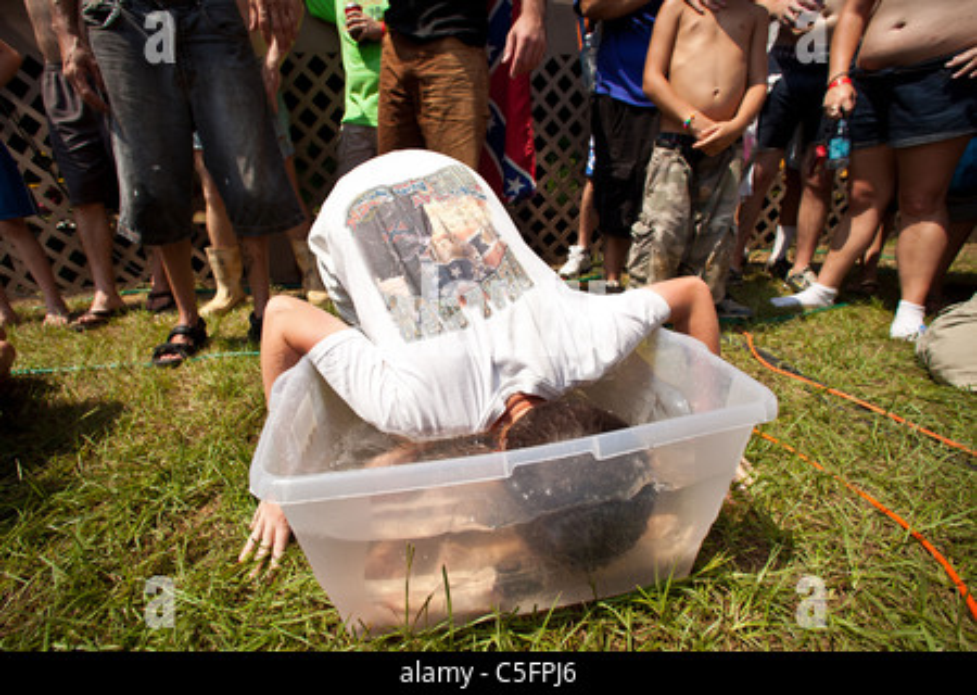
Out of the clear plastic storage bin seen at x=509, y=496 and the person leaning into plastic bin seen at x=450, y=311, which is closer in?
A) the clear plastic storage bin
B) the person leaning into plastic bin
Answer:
A
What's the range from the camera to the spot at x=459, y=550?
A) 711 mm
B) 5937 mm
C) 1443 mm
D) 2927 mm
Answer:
A
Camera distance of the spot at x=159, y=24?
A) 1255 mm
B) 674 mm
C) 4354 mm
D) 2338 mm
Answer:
A
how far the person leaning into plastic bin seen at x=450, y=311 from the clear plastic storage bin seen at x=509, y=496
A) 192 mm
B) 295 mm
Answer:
B
